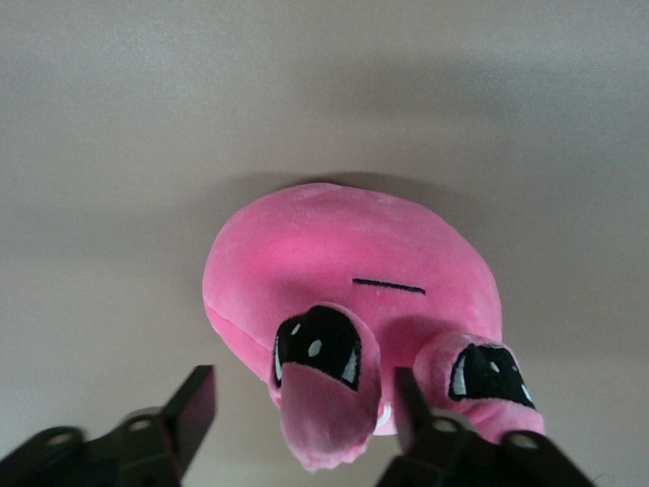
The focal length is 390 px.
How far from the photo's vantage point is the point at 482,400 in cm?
14.2

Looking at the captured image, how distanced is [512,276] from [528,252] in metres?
0.024

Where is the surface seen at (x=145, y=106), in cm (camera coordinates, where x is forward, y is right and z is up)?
(26.8, -12.5, 9.7)

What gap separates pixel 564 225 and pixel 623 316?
11.5 cm

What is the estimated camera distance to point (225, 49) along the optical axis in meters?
0.254

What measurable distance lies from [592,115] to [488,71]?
0.085 metres

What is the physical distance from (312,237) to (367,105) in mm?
125

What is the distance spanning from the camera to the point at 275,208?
8.75 inches

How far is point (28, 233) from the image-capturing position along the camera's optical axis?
304 mm

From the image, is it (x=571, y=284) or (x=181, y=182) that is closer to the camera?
(x=181, y=182)

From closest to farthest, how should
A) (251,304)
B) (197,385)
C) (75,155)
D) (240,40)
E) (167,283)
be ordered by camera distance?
(197,385) → (251,304) → (240,40) → (75,155) → (167,283)

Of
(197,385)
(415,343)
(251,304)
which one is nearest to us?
(197,385)

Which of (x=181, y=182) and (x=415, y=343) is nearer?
(x=415, y=343)

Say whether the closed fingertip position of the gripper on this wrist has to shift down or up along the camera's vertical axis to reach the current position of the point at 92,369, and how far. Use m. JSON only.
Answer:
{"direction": "down", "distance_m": 0.051}

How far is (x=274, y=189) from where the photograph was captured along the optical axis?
0.294 meters

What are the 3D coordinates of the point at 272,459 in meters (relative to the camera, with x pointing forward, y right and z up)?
(0.415, -0.059, -0.224)

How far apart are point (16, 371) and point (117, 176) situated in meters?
0.225

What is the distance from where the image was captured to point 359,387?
0.445ft

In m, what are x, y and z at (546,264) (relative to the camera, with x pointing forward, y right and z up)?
(0.325, 0.182, -0.014)

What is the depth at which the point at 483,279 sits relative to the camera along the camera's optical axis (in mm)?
208

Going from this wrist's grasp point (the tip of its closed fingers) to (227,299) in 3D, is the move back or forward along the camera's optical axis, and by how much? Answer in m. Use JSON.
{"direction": "forward", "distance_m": 0.047}

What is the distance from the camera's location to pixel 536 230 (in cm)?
31.3

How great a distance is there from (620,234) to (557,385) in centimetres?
15.9

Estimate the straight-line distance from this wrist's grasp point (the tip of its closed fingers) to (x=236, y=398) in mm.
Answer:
242

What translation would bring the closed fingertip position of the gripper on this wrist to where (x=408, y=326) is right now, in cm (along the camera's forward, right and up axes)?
(1.3, 4.7, 2.7)

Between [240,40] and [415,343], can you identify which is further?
[240,40]

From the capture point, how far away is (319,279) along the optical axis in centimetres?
18.5
